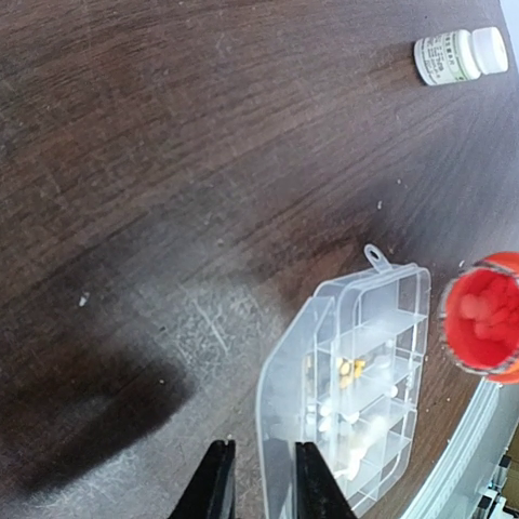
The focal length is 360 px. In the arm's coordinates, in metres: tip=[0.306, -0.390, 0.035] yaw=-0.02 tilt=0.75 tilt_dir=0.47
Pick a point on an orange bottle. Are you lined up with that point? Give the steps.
Orange bottle: at (518, 316)
Spot straight below the gripper: (212, 422)
Error right in the picture ≈ 0.072 m
Error up in the picture ≈ 0.037 m
Picture right, in the arm's axes = (cos(yaw), sin(yaw)) = (cos(-0.02), sin(-0.02)) = (1.000, -0.020)
Picture up, in the arm's axes = (-sin(yaw), cos(yaw)) = (0.020, 1.000)
Move = error right · picture right + error up · picture up = 0.072 · (1.000, -0.020) + 0.037 · (0.020, 1.000) = (0.073, 0.036) m
Goal = tip + move = (0.306, -0.390) + (0.073, 0.036) = (0.379, -0.354) m
Length of the move = √(0.073² + 0.036²) = 0.081 m
Lined up (within 0.02 m)? 0.081 ≥ 0.02, so no
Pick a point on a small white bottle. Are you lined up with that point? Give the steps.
Small white bottle: at (456, 56)
Spot straight below the gripper: (212, 422)
Error right in the picture ≈ 0.127 m
Error up in the picture ≈ 0.161 m
Picture right, in the arm's axes = (cos(yaw), sin(yaw)) = (cos(-0.02), sin(-0.02)) = (1.000, -0.020)
Picture up, in the arm's axes = (-sin(yaw), cos(yaw)) = (0.020, 1.000)
Move = error right · picture right + error up · picture up = 0.127 · (1.000, -0.020) + 0.161 · (0.020, 1.000) = (0.130, 0.158) m
Goal = tip + move = (0.306, -0.390) + (0.130, 0.158) = (0.436, -0.232) m
Length of the move = √(0.130² + 0.158²) = 0.205 m
Lined up (within 0.02 m)? 0.205 ≥ 0.02, so no
